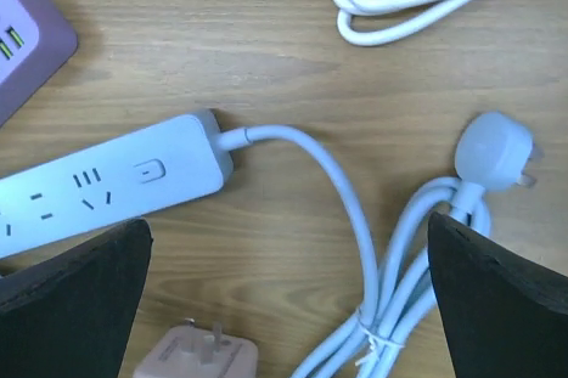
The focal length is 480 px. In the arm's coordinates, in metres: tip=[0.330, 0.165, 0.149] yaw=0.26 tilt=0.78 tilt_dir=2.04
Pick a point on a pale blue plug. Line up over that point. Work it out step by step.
Pale blue plug: pixel (494, 145)
Where the gripper would land: (329, 187)
Gap right in the image ≈ 0.075 m
Gap up in the image ≈ 0.019 m
Image right, in the arm's axes = (cos(yaw), sin(yaw)) = (cos(0.26), sin(0.26)) = (0.966, 0.257)
Image up, in the arm's axes = (-sin(yaw), cos(yaw)) = (-0.257, 0.966)
Move = gap right × image right + gap up × image up = 0.075 × (0.966, 0.257) + 0.019 × (-0.257, 0.966) = (0.068, 0.038) m
Goal = tip + move = (0.330, 0.165) + (0.068, 0.038) = (0.398, 0.203) m
Length of the move = √(0.068² + 0.038²) = 0.078 m
Lined up before moving (within 0.02 m)? 0.078 ≥ 0.02, so no
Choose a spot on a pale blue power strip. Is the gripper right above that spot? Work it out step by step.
Pale blue power strip: pixel (83, 185)
Where the gripper would land: (329, 187)
Gap right in the image ≈ -0.137 m
Gap up in the image ≈ -0.002 m
Image right, in the arm's axes = (cos(yaw), sin(yaw)) = (cos(0.26), sin(0.26)) = (0.966, 0.257)
Image up, in the arm's axes = (-sin(yaw), cos(yaw)) = (-0.257, 0.966)
Move = gap right × image right + gap up × image up = -0.137 × (0.966, 0.257) + (-0.002) × (-0.257, 0.966) = (-0.132, -0.037) m
Goal = tip + move = (0.330, 0.165) + (-0.132, -0.037) = (0.198, 0.128) m
Length of the move = √((-0.132)² + (-0.037)²) = 0.137 m
Lined up (within 0.02 m)? 0.137 ≥ 0.02, so no
